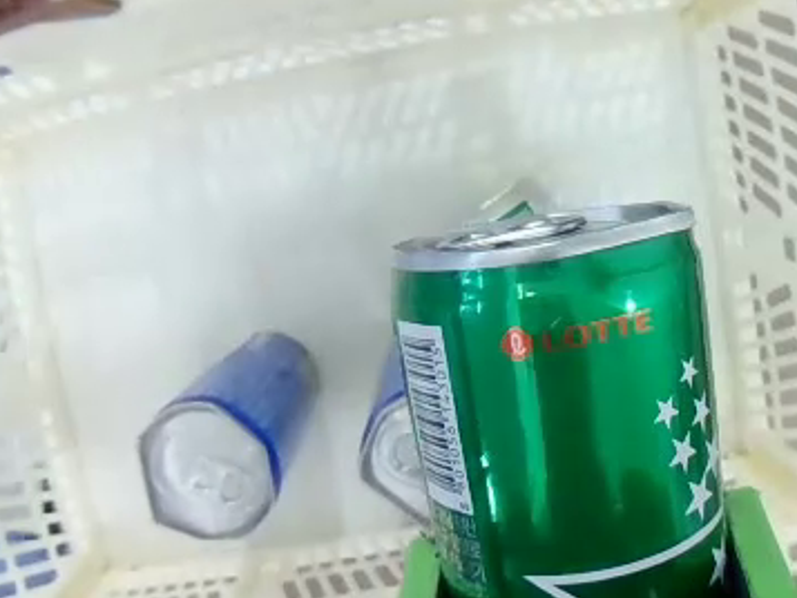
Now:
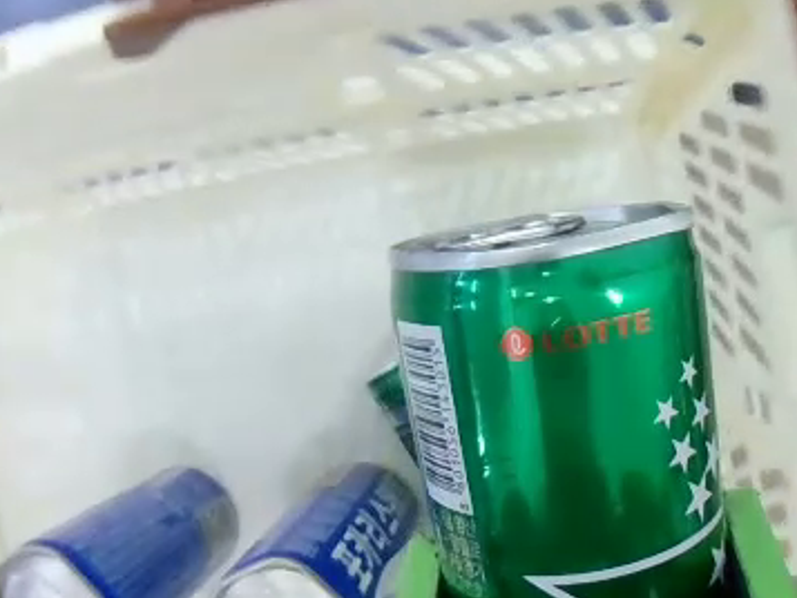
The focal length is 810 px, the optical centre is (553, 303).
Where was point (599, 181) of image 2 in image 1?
[643, 67]
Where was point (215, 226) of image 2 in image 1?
[294, 106]
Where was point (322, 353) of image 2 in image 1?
[399, 219]
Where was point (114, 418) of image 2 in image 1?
[194, 291]
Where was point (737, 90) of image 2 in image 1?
out of view
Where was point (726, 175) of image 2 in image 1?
[785, 64]
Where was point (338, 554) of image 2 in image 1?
hidden
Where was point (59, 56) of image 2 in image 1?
out of view
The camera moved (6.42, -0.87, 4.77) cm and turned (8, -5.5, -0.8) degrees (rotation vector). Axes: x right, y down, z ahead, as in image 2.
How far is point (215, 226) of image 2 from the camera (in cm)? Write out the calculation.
Same point in image 1: (294, 106)
Lens distortion: too large to triangulate
Estimated depth ≈ 33.9 cm
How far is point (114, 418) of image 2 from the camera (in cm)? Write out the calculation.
Same point in image 1: (194, 291)
Lens distortion: too large to triangulate
Estimated depth ≈ 33.8 cm
